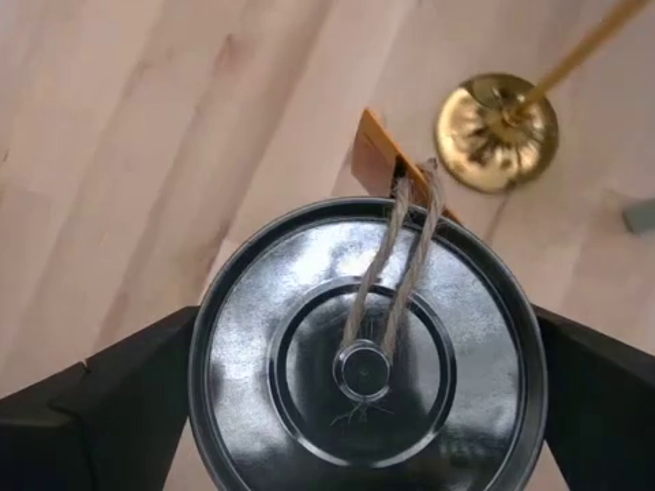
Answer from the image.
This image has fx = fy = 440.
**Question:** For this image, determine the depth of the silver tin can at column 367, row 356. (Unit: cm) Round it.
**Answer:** Roughly 9 centimetres.

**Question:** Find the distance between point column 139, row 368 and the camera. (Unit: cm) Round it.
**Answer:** Roughly 7 centimetres.

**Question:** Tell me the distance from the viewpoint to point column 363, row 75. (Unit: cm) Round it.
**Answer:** Roughly 26 centimetres.

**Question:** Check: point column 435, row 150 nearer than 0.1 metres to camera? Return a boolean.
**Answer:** False

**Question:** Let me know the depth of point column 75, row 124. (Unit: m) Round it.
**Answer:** Roughly 0.26 metres.

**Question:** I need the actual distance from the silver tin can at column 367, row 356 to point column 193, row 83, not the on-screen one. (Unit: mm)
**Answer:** Roughly 224 millimetres.

